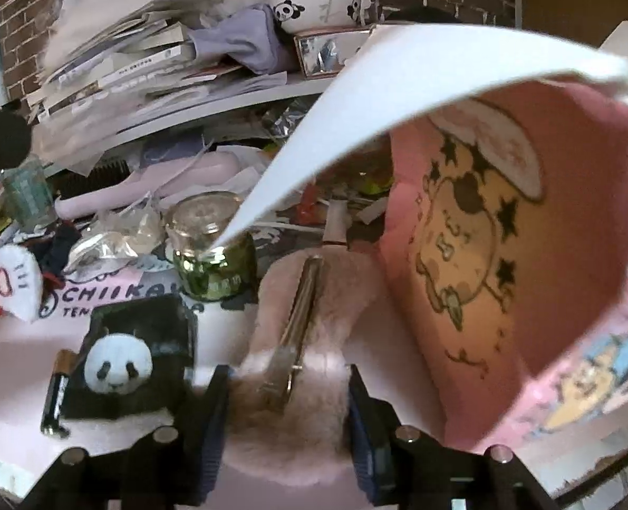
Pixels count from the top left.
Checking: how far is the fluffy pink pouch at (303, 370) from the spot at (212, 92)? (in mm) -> 280
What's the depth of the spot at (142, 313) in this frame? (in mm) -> 141
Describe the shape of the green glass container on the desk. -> It is a short, rounded jar.
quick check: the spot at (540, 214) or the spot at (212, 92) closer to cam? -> spot at (540, 214)
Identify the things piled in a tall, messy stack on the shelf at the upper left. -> They are papers and books.
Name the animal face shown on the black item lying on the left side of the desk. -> A panda
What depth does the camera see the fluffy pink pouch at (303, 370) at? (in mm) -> 94
